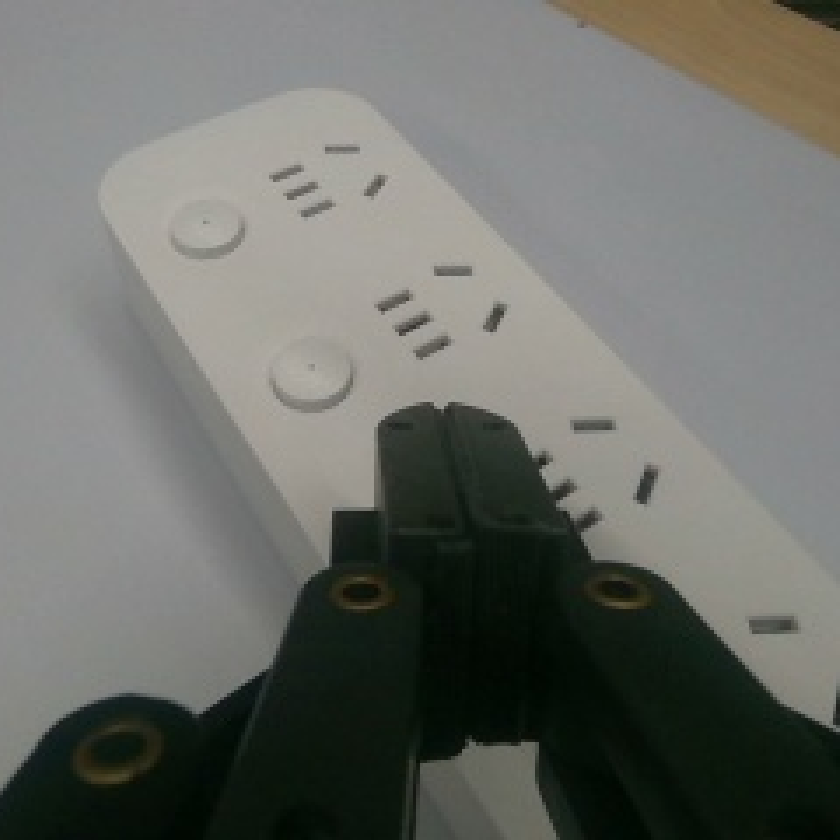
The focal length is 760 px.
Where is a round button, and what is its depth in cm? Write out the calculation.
Pixel: (313, 372)
Edge pixels: (271, 376), (351, 376)
Size in the image = 351 - 271 = 80 px
Real size: about 1.4 cm
Distance from the camera = focal length * real size / size in the image = 760 * 1.4 / 80 = 13.3 cm
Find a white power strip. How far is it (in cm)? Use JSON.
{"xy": [344, 306], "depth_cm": 14.3}
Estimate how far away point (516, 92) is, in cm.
22.6
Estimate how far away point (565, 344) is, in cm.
14.0
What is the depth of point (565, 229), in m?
0.199
